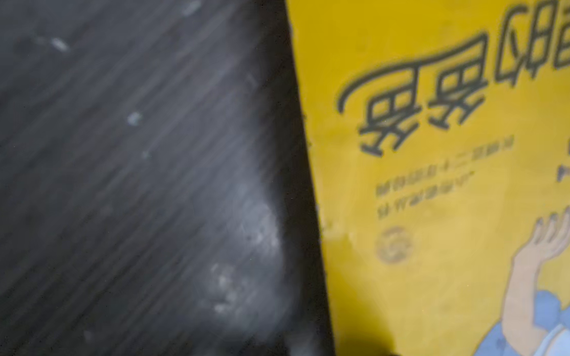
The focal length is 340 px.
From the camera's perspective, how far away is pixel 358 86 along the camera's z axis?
2.63 inches

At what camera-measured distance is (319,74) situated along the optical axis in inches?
2.61

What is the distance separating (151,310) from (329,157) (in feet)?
0.15

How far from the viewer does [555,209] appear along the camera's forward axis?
7.9cm

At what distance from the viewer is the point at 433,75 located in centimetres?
6.7

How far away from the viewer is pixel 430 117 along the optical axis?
0.07 meters

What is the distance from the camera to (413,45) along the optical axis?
6.5 cm

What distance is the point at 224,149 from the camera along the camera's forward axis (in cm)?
7.4

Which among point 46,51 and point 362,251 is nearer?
point 46,51

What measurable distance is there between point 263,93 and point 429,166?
4.0 centimetres

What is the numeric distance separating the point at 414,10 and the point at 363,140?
2.5cm

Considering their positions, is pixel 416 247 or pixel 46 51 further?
pixel 416 247

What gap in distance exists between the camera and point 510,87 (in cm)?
6.9

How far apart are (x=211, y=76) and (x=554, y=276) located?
101 mm

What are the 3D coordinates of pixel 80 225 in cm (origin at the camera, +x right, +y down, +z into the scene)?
(-3.4, 0.8, 6.5)

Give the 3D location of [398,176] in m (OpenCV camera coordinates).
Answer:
(0.026, 0.000, 0.074)

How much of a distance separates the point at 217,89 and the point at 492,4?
5.7 cm

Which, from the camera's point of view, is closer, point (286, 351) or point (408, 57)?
point (408, 57)

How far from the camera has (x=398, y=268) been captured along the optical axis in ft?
0.27

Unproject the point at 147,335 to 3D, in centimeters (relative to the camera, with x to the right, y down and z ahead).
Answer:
(-2.7, 3.0, 7.5)

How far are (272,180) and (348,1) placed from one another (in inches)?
1.52
